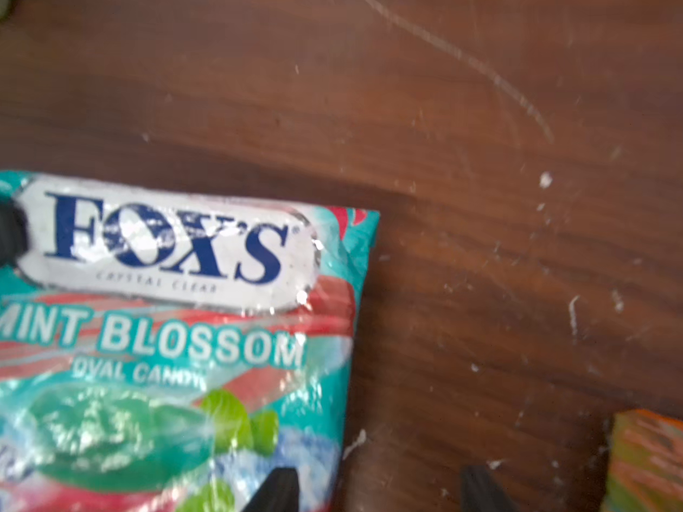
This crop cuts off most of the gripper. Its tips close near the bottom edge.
Q1. In the image from the wrist camera, what shift lines the gripper up on the bag at [138, 365]?
[A] right: 70 mm / up: 16 mm [B] left: 70 mm / up: 16 mm
A1. [B]

Q2. How far must you still advance to be level with the bag at [138, 365]? Answer in mm.
A2. 27 mm.

